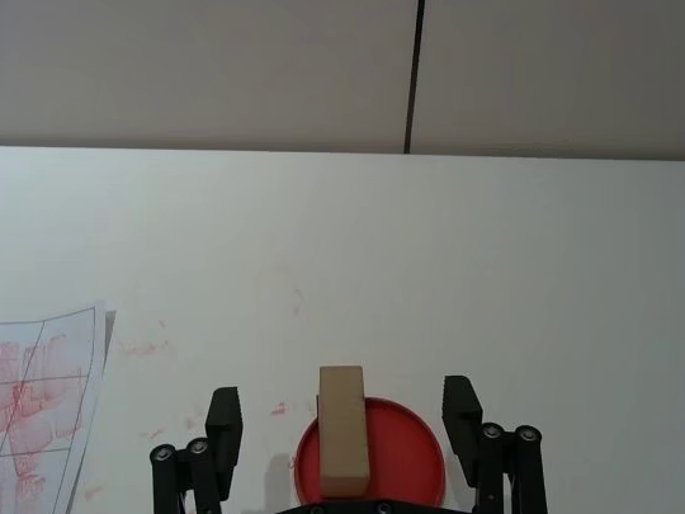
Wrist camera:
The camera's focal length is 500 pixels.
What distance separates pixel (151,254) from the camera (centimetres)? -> ~30.4 cm
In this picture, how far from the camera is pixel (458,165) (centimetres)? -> ~34.6 cm
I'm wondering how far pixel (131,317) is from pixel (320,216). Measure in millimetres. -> ~129 mm
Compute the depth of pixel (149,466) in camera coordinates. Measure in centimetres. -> ~22.3 cm
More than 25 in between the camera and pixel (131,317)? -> no
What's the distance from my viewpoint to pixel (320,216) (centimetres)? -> ~32.2 cm
